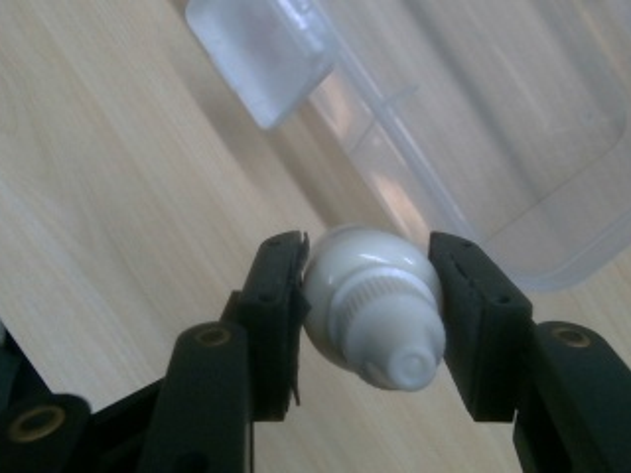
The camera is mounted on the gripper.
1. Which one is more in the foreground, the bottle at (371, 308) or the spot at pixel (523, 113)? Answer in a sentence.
Comparing the bottle at (371, 308) with the spot at pixel (523, 113), the nearer to the camera is the bottle at (371, 308).
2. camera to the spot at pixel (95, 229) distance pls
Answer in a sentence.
Seen from the camera, the spot at pixel (95, 229) lies at a depth of 245 millimetres.
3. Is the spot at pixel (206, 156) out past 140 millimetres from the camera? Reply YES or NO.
YES.
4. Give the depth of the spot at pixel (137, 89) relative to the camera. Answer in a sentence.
Relative to the camera, the spot at pixel (137, 89) sits at a depth of 250 millimetres.
